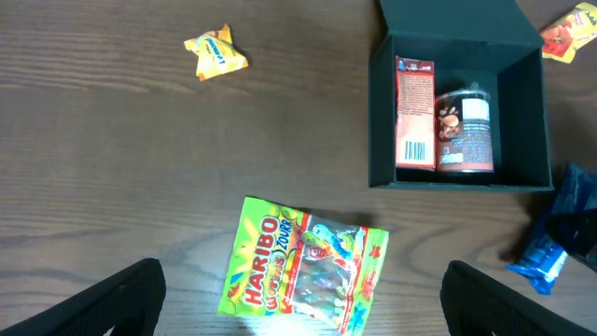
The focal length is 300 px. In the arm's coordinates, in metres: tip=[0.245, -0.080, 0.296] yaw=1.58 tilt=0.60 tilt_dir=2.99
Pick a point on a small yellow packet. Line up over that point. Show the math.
Small yellow packet: pixel (220, 61)
Going straight down, the gripper lands at: (275, 227)
Offset right in the image ≈ -0.073 m
Offset up in the image ≈ 0.207 m
Image right, in the arm's axes = (cos(yaw), sin(yaw)) = (cos(1.58), sin(1.58)) = (-0.009, 1.000)
Image up, in the arm's axes = (-sin(yaw), cos(yaw)) = (-1.000, -0.009)
Move = offset right · image right + offset up · image up = -0.073 · (-0.009, 1.000) + 0.207 · (-1.000, -0.009) = (-0.206, -0.075) m
New position = tip + move = (0.245, -0.080) + (-0.206, -0.075) = (0.039, -0.155) m
Length of the move = √((-0.206)² + (-0.075)²) = 0.219 m
Lined up before moving (within 0.02 m)? 0.219 ≥ 0.02, so no
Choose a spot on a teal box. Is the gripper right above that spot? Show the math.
Teal box: pixel (476, 35)
Going straight down, the gripper lands at: (275, 227)
Offset right in the image ≈ 0.241 m
Offset up in the image ≈ 0.236 m
Image right, in the arm's axes = (cos(yaw), sin(yaw)) = (cos(1.58), sin(1.58)) = (-0.009, 1.000)
Image up, in the arm's axes = (-sin(yaw), cos(yaw)) = (-1.000, -0.009)
Move = offset right · image right + offset up · image up = 0.241 · (-0.009, 1.000) + 0.236 · (-1.000, -0.009) = (-0.238, 0.239) m
New position = tip + move = (0.245, -0.080) + (-0.238, 0.239) = (0.007, 0.159) m
Length of the move = √((-0.238)² + 0.239²) = 0.337 m
Lined up (within 0.02 m)? 0.337 ≥ 0.02, so no
